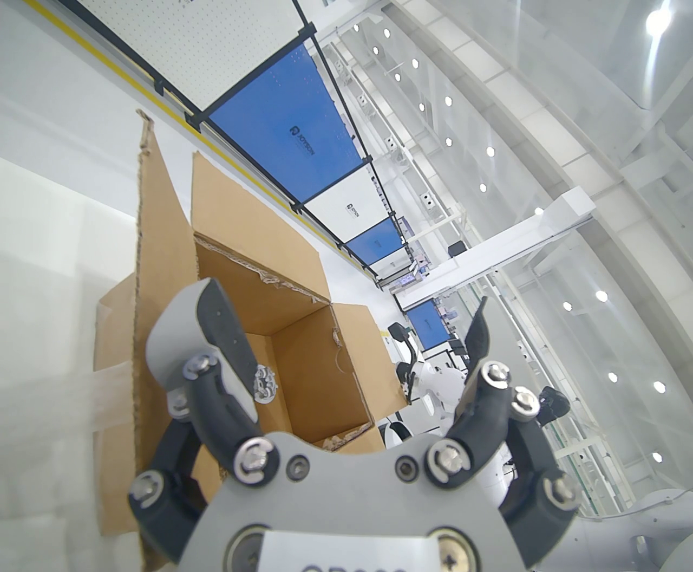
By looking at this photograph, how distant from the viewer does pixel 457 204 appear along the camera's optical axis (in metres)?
6.867

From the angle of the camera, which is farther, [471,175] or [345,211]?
[471,175]

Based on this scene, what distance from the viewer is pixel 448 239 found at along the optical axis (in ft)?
22.486

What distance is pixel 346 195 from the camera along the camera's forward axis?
3398 mm

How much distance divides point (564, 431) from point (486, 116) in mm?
7510

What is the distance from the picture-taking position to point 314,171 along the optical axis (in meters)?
2.896

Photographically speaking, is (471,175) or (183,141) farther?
(471,175)

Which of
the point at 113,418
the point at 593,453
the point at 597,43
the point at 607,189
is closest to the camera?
the point at 113,418

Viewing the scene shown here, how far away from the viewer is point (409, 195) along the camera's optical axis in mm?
6875

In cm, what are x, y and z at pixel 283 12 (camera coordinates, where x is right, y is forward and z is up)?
(-47.3, 160.3, 182.8)

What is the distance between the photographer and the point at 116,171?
46.48 inches

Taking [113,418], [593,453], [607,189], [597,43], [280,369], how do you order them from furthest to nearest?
1. [593,453]
2. [607,189]
3. [597,43]
4. [280,369]
5. [113,418]

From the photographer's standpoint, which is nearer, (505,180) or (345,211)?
(345,211)

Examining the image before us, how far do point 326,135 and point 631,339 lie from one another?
665.0cm

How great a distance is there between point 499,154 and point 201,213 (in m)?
7.080

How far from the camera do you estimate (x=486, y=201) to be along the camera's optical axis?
661.7 cm

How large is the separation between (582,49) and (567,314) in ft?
17.554

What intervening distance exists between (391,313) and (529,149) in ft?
14.787

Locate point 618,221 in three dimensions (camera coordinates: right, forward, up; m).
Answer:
(4.576, 4.166, 1.108)

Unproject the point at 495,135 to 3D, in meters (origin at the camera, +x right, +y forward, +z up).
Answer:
(3.135, 5.598, 3.357)

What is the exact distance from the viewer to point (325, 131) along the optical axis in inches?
98.58

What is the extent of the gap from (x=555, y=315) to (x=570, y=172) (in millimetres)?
3486

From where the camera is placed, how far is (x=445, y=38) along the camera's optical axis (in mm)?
5418
